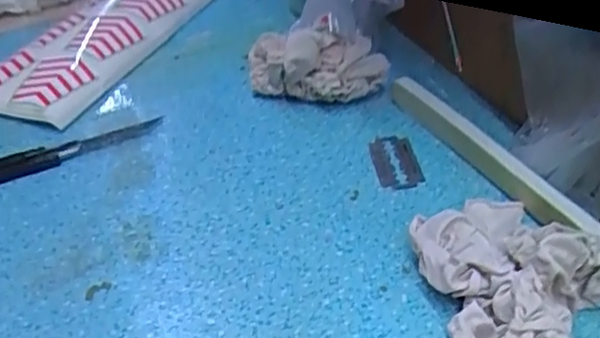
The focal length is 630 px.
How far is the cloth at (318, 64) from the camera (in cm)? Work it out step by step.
Opposite edges: (247, 59), (390, 66)
Physical size ≈ 8.1 cm
Apparent size = √((390 - 247)² + (66 - 59)²) = 143 px
Depth = focal length · physical size / apparent size = 630 · 8.1 / 143 = 35.7 cm
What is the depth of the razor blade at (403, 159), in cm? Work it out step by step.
Opposite edges: (385, 137), (405, 188)
Physical size ≈ 2.8 cm
Apparent size = √((405 - 385)² + (188 - 137)²) = 55 px
Depth = focal length · physical size / apparent size = 630 · 2.8 / 55 = 32.1 cm
